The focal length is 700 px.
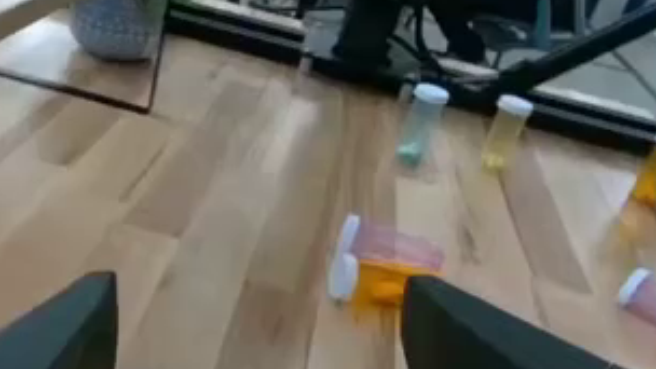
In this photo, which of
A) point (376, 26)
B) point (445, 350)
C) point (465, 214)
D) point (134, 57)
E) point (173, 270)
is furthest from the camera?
point (376, 26)

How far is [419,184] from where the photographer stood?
0.571 m

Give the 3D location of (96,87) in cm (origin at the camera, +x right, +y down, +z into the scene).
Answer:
(-19.7, -8.3, 57.1)

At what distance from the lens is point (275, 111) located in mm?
631

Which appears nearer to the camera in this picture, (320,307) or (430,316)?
(430,316)

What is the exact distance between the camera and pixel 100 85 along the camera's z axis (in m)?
0.578

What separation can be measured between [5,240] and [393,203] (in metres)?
0.281

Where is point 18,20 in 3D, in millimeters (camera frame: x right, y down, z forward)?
(-127, -68, 271)

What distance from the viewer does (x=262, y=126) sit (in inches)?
23.37

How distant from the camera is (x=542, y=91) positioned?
2.626 ft

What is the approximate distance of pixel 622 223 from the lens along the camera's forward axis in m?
0.610

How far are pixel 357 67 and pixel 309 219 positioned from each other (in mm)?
296

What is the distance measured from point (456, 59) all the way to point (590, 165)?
170 mm

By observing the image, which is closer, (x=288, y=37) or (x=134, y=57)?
(x=134, y=57)

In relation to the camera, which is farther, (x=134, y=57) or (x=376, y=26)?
(x=376, y=26)

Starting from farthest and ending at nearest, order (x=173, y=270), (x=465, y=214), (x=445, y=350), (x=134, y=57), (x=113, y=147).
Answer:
(x=134, y=57) > (x=465, y=214) > (x=113, y=147) > (x=173, y=270) > (x=445, y=350)

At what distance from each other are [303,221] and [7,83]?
0.899 ft

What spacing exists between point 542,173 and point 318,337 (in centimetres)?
35.7

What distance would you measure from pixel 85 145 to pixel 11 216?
107mm

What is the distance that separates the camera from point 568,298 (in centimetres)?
48.2

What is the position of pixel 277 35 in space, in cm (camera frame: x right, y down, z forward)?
(-5.9, -16.8, 79.0)

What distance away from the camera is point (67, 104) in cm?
53.2

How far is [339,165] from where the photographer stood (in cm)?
56.4
